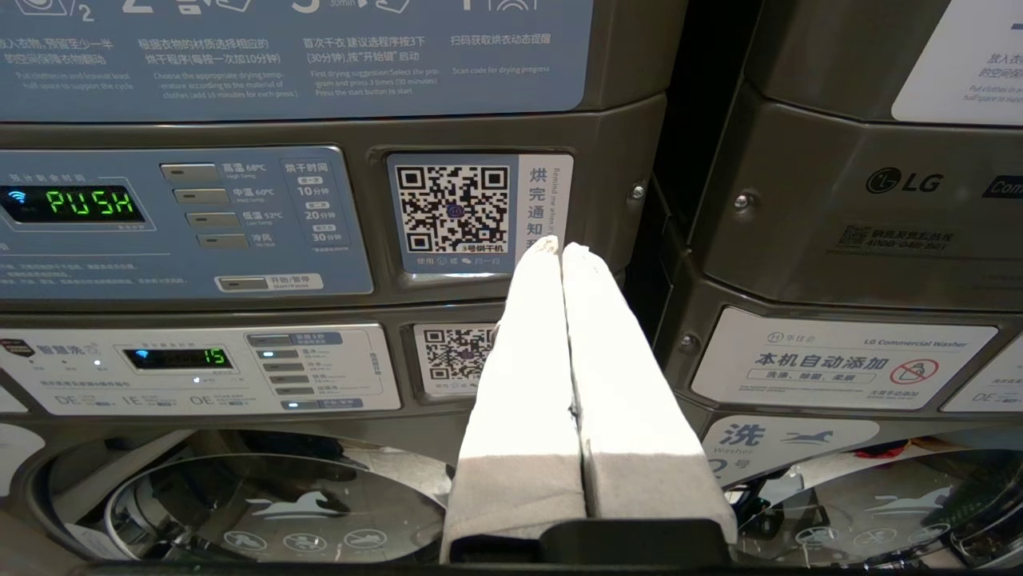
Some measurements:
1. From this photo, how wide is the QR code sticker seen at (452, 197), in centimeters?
Close to 6.1cm.
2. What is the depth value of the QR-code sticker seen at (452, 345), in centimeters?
Depth: 38.5cm.
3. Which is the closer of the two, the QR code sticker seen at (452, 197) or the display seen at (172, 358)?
The QR code sticker is nearer the lens.
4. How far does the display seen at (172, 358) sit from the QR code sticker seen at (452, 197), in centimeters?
Roughly 24.9cm in a straight line.
